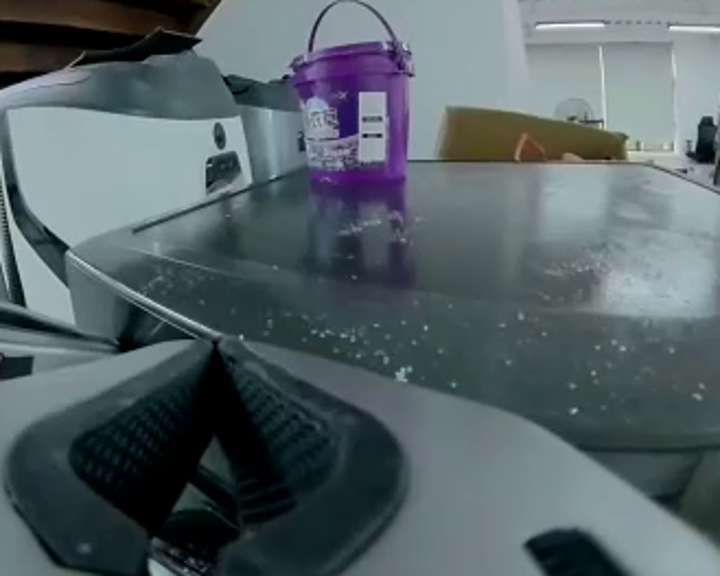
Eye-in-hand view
**Checking: how far is pixel <467, 101> from my camera right now? Answer in a sentence.**
Its depth is about 127.4 centimetres.

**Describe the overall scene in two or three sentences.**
A dark, shiny tabletop scattered with small white specks fills the middle of the view, and a purple bucket with a raised handle stands towards its far side. Parts of a pale gripper with dark, textured fingers appear in the foreground. Behind the table are a white wall, a yellowish-brown object and a bright room with ceiling lights.

**Am I right that pixel <1, 130> is closer to the camera than pixel <296, 53>, or not?**
yes

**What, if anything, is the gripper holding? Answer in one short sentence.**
The gripper does not appear to be holding anything.

**farther from camera: pixel <211, 147> or pixel <504, 257>? Answer in a sentence.**
Pixel <211, 147> is farther.

**Check whether the distance from the camera to the purple bucket at <355, 117> is below 20 centimetres.**
no

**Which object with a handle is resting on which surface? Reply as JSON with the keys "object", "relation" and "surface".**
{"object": "purple bucket", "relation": "on", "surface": "dark shiny tabletop"}

